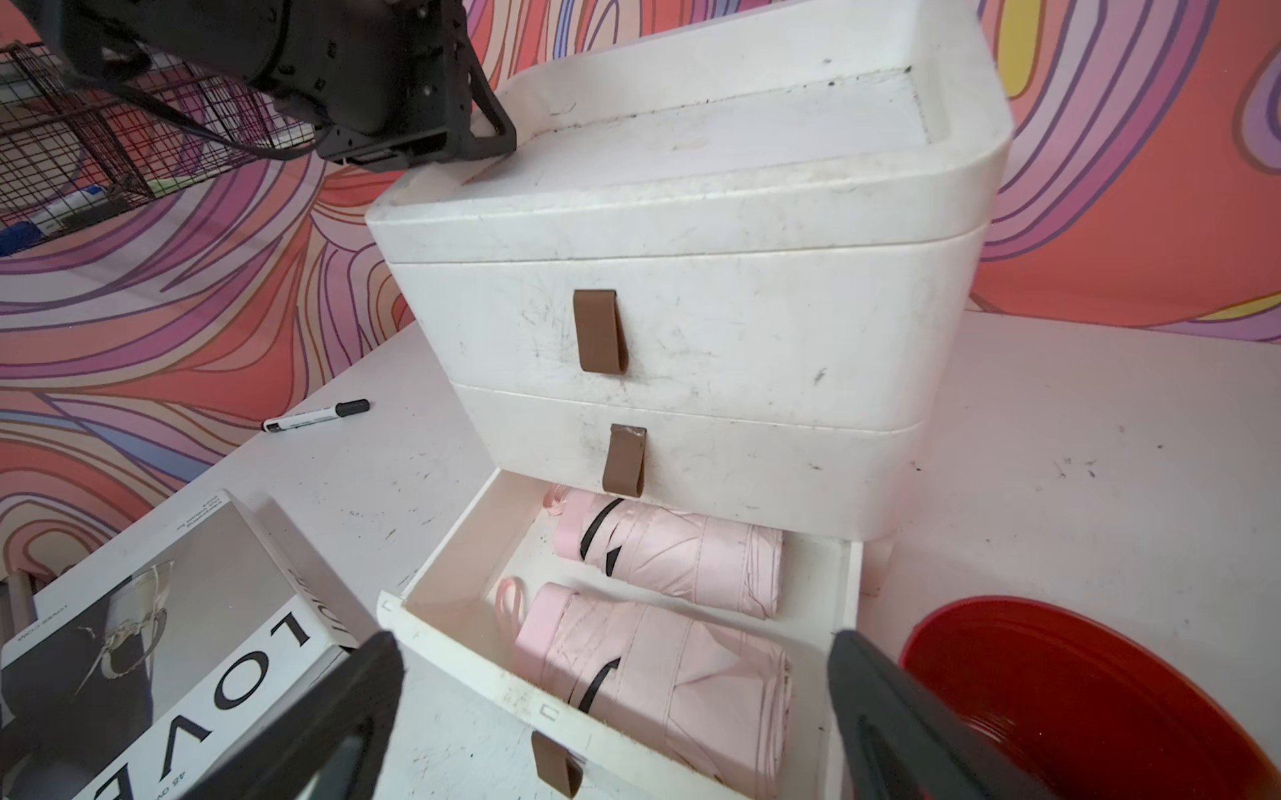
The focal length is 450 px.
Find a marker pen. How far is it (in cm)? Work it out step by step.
Location: (353, 407)
Endpoints: (261, 428), (370, 403)
Apparent size = √((370 − 261)² + (428 − 403)²) = 112 px
Physical size ≈ 14.6 cm
Distance = focal length × physical size ÷ apparent size = 450 × 14.6 ÷ 112 = 58.7 cm
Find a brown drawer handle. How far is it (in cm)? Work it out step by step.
Location: (602, 348)
Endpoints: (595, 289), (605, 373)
Apparent size = √((605 − 595)² + (373 − 289)²) = 85 px
Physical size ≈ 3.7 cm
Distance = focal length × physical size ÷ apparent size = 450 × 3.7 ÷ 85 = 19.6 cm
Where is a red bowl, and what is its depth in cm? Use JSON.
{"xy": [1083, 707], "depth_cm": 17.5}
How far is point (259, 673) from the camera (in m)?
0.29
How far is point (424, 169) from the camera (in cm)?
26.4
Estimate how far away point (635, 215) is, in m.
0.16
